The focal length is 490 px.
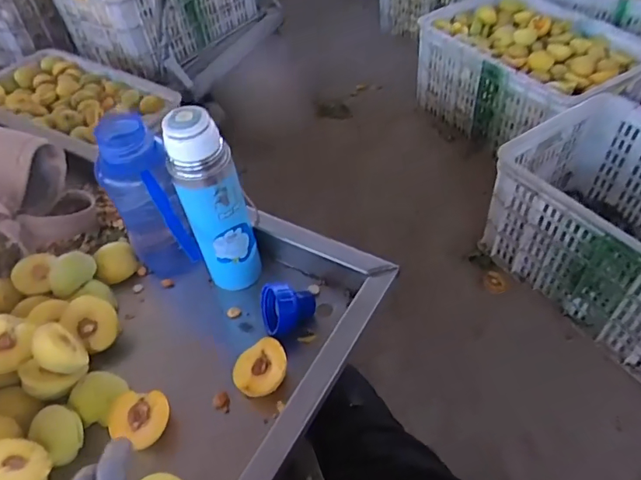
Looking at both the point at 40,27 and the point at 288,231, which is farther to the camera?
the point at 40,27

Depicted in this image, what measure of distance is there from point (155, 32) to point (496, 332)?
4.119 ft

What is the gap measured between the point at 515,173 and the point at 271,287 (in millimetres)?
677

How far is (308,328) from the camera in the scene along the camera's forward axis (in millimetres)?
599

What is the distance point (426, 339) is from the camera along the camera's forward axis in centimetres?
131.7

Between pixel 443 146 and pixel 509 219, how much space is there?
55.9 centimetres

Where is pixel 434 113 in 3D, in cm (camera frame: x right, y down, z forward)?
(37.1, -40.9, 161.2)

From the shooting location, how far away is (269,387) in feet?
1.707

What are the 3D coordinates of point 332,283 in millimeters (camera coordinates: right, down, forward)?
(16, 55, 628)

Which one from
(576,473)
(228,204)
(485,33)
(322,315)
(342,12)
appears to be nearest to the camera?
(228,204)

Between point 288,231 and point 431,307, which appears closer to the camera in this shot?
point 288,231

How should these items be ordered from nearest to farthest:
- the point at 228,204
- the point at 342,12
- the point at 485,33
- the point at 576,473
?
the point at 228,204
the point at 576,473
the point at 485,33
the point at 342,12

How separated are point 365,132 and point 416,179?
0.282m

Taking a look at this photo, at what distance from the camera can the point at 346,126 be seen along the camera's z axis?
1.703 metres

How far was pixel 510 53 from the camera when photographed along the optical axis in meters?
1.373

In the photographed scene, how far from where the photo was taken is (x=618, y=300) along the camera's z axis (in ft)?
3.253

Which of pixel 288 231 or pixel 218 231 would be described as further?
pixel 288 231

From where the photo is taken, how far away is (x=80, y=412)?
52.5 centimetres

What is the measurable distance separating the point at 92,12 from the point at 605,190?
4.976 ft

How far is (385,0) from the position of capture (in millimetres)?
1942

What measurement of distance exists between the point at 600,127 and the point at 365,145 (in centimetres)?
71.2

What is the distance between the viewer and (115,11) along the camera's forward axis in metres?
1.392

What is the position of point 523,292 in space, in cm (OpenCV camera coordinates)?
(48.7, 12.6, 117.6)
